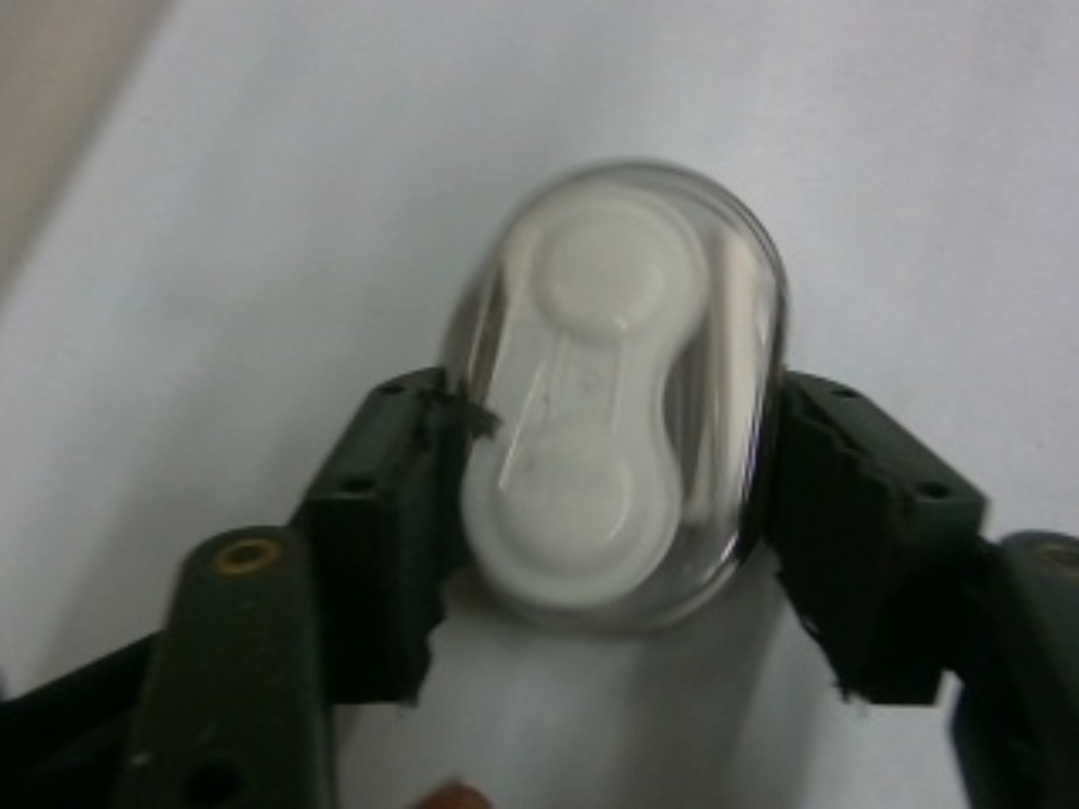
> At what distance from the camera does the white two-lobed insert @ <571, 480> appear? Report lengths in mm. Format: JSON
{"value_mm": 83}
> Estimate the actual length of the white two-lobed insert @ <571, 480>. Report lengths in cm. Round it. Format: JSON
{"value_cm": 5}
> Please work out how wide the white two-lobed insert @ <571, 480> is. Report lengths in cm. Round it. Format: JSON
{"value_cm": 2}
